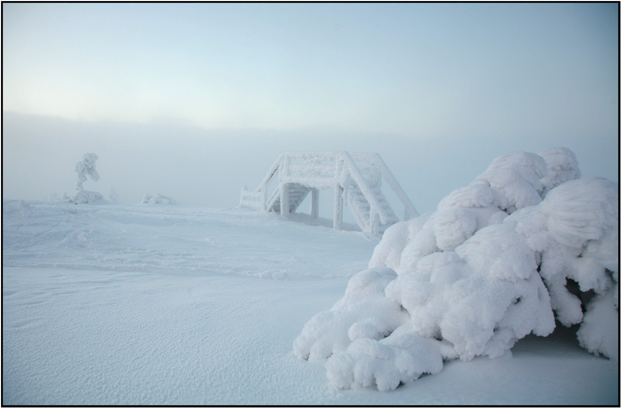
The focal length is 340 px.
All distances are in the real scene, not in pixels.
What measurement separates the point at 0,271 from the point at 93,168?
12424 mm

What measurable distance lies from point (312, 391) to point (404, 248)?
1.78 metres

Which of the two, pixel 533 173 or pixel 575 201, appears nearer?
pixel 575 201

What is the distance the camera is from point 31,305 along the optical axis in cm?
336

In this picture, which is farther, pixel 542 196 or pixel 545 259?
pixel 542 196

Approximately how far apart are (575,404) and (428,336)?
0.80 m

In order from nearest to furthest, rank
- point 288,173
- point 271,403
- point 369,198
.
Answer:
point 271,403 → point 369,198 → point 288,173

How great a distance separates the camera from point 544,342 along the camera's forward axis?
2.47 metres

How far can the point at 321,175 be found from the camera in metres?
11.8

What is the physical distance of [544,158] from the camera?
3.52 metres

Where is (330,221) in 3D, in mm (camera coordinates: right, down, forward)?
(761, 680, 13570)

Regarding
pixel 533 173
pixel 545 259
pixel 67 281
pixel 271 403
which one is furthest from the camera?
pixel 67 281

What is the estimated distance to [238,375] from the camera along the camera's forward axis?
7.41ft

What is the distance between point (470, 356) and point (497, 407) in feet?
1.19

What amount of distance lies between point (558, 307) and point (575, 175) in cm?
168

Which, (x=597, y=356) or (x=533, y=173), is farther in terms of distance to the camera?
(x=533, y=173)

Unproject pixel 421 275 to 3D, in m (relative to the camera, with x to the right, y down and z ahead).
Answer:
(0.82, 0.52, 2.54)

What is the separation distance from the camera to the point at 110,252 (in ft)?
20.0

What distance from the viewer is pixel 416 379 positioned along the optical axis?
2.09 metres

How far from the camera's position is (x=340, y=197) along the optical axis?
36.8ft

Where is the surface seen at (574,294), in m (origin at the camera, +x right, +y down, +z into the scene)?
(1.91, 0.65, 2.48)

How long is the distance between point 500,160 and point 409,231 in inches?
43.9

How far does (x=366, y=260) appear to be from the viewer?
23.8 feet
